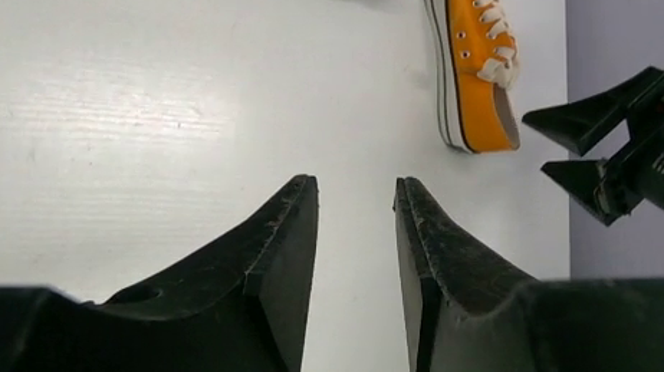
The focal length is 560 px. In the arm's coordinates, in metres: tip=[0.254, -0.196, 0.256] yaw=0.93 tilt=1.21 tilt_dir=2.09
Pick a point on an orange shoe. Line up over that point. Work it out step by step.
Orange shoe: at (475, 40)
Spot straight below the gripper: (53, 196)
Error right in the picture ≈ 0.350 m
Error up in the picture ≈ 0.155 m
Picture right, in the arm's axes = (cos(yaw), sin(yaw)) = (cos(0.93), sin(0.93)) = (0.598, 0.802)
Picture up, in the arm's axes = (-sin(yaw), cos(yaw)) = (-0.802, 0.598)
Move = error right · picture right + error up · picture up = 0.350 · (0.598, 0.802) + 0.155 · (-0.802, 0.598) = (0.085, 0.373) m
New position = tip + move = (0.254, -0.196) + (0.085, 0.373) = (0.339, 0.177) m
Distance to move = √(0.085² + 0.373²) = 0.383 m
Lined up before moving (within 0.02 m)? 0.383 ≥ 0.02, so no
